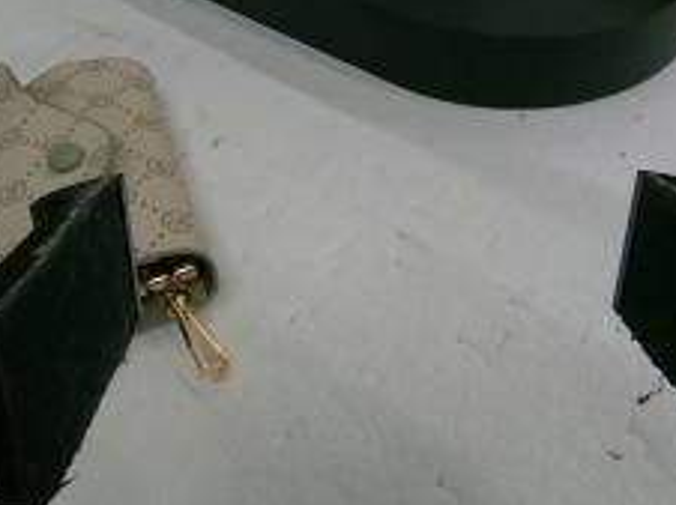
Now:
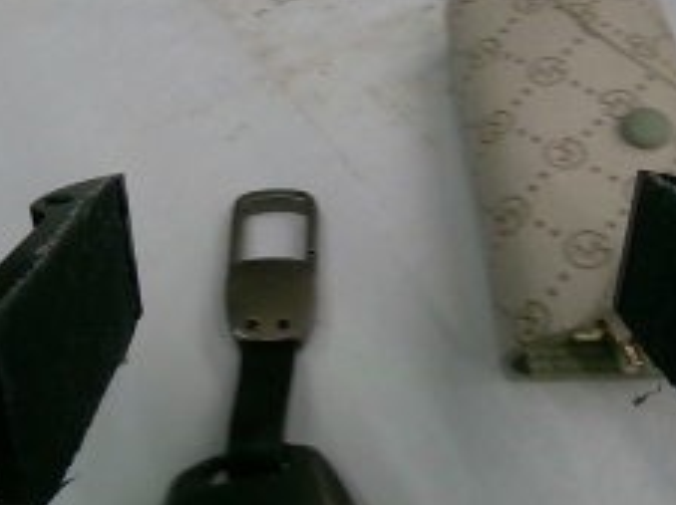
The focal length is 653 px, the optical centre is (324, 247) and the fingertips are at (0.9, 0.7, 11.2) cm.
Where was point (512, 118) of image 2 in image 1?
out of view
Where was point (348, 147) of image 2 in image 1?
out of view
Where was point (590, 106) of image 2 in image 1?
[35, 154]
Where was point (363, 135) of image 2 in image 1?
out of view
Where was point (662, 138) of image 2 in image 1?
[77, 162]
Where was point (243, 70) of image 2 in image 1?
out of view
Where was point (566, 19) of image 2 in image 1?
[27, 97]
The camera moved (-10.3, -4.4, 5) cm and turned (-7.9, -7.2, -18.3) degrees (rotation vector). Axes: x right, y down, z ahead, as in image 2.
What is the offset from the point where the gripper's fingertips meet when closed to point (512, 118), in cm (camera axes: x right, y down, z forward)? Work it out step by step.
Same point in image 1: out of view, so can't triangulate
Depth by eye ~ 14.7 cm
Right of the camera = (x - centre x) * depth / focal length = (512 - 324) * 14.7 / 653 = 4.2 cm
Down from the camera = (y - centre y) * depth / focal length = (118 - 247) * 14.7 / 653 = -2.9 cm
From the fingertips = (right, down, depth) - fingertips = (4.2, -2.9, 14.7) - (0.9, 0.7, 11.2) = (3.3, -3.6, 3.5) cm
Is that point where the fingertips would close? no
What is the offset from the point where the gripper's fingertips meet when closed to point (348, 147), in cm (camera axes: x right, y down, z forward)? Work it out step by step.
Same point in image 1: out of view, so can't triangulate
Depth by eye ~ 17.0 cm
Right of the camera = (x - centre x) * depth / focal length = (348 - 324) * 17.0 / 653 = 0.6 cm
Down from the camera = (y - centre y) * depth / focal length = (147 - 247) * 17.0 / 653 = -2.6 cm
From the fingertips = (right, down, depth) - fingertips = (0.6, -2.6, 17.0) - (0.9, 0.7, 11.2) = (-0.3, -3.3, 5.8) cm
Is that point where the fingertips would close? no
